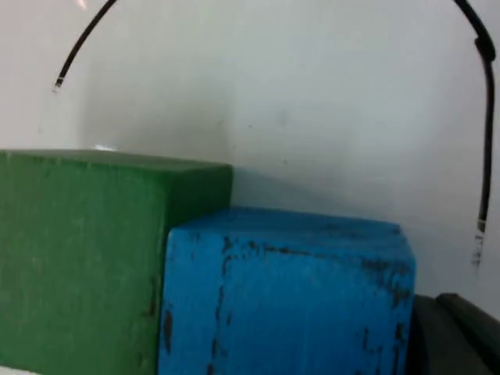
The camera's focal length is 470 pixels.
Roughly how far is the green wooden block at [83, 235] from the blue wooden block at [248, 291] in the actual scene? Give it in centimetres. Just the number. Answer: 3.7
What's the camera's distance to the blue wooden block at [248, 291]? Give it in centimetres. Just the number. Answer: 9.3
